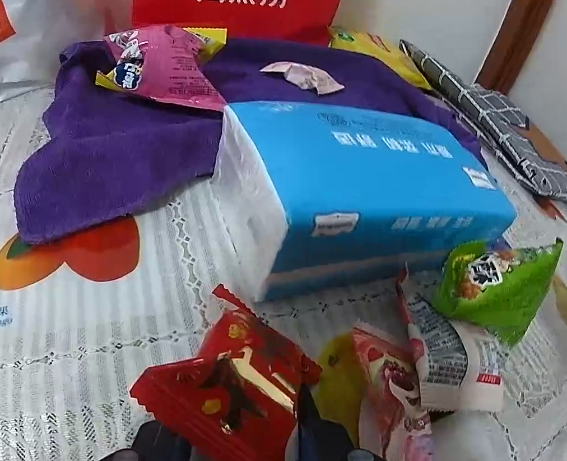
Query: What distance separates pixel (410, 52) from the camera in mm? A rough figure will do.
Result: roughly 466 mm
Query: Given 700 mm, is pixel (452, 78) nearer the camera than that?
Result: yes
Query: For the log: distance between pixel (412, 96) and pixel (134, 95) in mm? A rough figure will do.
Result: roughly 273 mm
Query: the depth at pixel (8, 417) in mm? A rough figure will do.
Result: roughly 86 mm
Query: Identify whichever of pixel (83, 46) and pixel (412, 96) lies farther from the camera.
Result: pixel (412, 96)
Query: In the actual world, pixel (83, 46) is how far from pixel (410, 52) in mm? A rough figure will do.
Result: roughly 450 mm
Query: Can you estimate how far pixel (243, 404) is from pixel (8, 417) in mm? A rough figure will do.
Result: roughly 99 mm
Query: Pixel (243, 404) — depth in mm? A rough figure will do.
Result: roughly 81 mm
